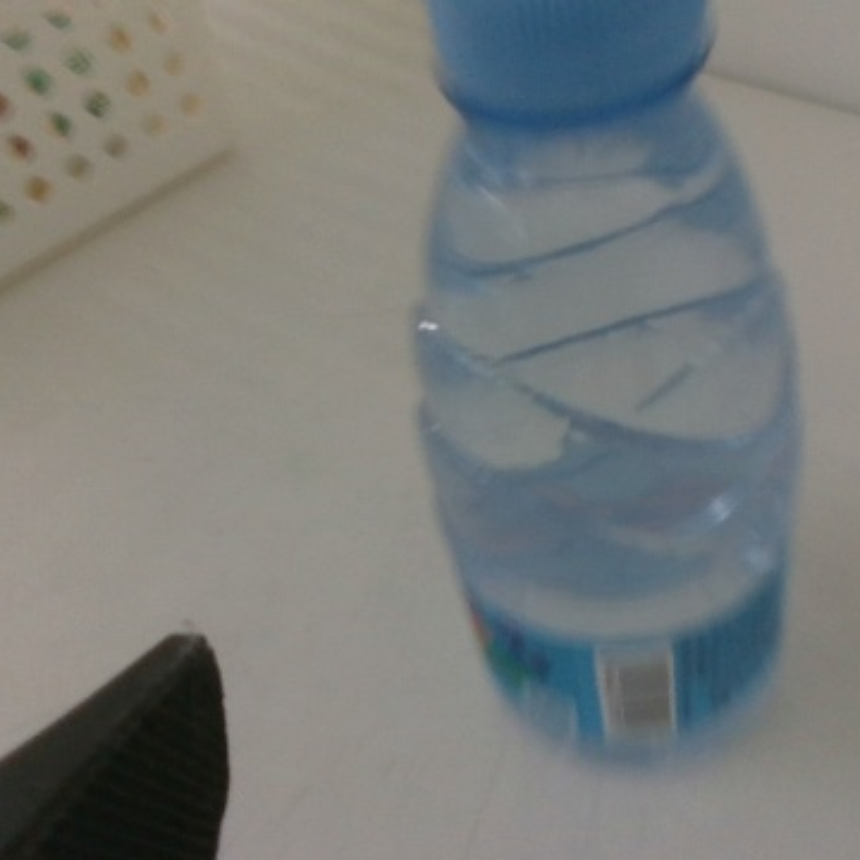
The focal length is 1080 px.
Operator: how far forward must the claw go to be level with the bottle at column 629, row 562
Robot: It's 5.6 cm.
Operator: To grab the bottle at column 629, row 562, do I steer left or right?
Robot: It's right for the bottle at column 629, row 562.
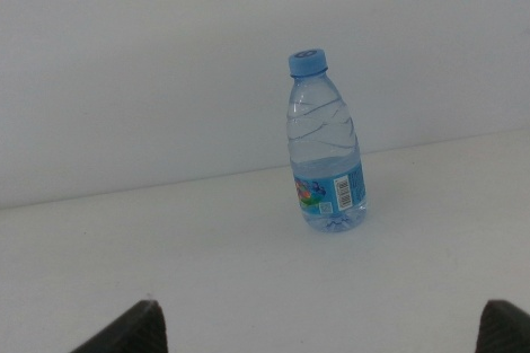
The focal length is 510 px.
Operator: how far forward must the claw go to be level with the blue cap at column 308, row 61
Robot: It's 34.2 cm.
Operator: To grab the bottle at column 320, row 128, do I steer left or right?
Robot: It's right for the bottle at column 320, row 128.
